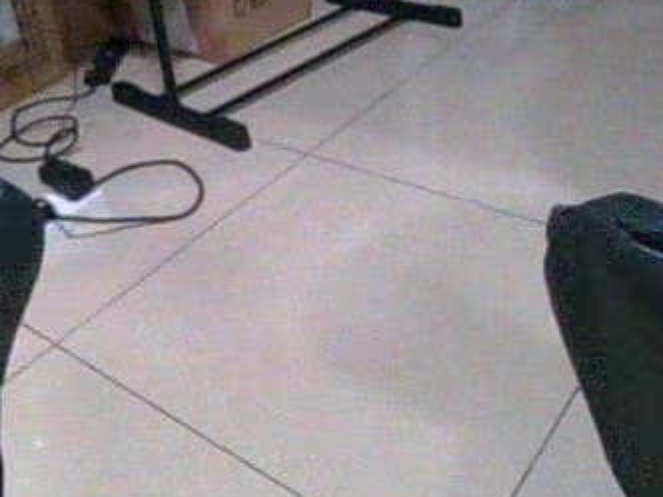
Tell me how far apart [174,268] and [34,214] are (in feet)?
3.511

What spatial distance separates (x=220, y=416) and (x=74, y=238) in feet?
1.424

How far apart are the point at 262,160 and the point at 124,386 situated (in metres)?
0.511

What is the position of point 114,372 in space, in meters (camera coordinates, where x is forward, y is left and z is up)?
(0.998, 0.265, -0.152)

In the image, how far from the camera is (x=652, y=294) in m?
0.082

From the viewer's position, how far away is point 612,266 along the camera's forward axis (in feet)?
0.293

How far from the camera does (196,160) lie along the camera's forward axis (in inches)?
54.11

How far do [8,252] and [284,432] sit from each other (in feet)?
2.838

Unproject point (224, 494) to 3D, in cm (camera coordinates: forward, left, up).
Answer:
(86.7, 11.1, -25.3)

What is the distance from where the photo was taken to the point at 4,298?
0.081m

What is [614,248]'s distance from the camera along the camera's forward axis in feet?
0.294

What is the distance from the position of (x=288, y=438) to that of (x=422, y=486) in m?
0.149

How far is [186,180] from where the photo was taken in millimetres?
1330

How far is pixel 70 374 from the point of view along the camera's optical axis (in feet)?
3.275

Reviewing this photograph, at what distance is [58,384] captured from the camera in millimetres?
987

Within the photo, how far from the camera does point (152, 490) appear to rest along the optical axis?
2.855ft

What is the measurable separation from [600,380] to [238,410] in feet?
2.883

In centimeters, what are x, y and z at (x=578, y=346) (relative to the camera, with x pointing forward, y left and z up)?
(10.0, -2.8, -1.1)
